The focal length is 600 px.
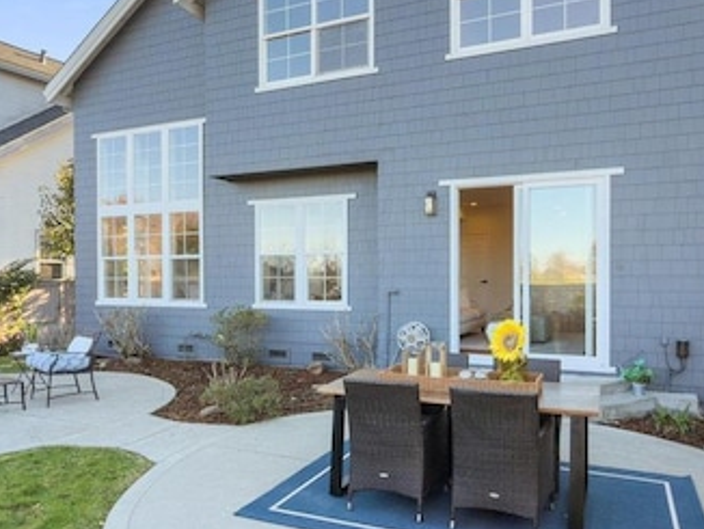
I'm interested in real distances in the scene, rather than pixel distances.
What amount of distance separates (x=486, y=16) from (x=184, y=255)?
23.2 ft

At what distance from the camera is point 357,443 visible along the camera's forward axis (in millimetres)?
4699

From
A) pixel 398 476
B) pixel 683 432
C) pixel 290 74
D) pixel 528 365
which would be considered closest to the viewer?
pixel 398 476

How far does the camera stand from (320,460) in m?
6.01

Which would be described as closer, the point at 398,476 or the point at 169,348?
the point at 398,476

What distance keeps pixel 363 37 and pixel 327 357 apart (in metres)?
5.19

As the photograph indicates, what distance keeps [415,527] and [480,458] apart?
0.74 m

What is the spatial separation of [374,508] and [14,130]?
18.2 metres

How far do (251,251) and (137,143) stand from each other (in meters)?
3.64

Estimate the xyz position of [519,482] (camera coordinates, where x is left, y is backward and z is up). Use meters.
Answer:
(-1.11, -4.25, -1.42)

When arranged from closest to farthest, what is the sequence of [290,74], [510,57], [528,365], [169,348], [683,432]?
1. [528,365]
2. [683,432]
3. [510,57]
4. [290,74]
5. [169,348]

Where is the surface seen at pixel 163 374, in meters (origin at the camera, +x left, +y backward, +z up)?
(3.25, -10.50, -1.81)

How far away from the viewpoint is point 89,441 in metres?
6.83

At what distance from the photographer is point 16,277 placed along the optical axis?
553 inches

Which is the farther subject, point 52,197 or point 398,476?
point 52,197

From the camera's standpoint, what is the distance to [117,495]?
529cm

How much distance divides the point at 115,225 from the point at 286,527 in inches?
367

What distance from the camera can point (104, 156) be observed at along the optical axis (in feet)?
40.4

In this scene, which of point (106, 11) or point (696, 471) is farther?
point (106, 11)

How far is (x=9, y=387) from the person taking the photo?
9519 millimetres

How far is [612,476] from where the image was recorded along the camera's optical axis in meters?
5.57

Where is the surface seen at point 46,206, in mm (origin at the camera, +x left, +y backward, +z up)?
(9069, -17472, 1810)

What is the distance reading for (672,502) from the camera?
16.4 feet
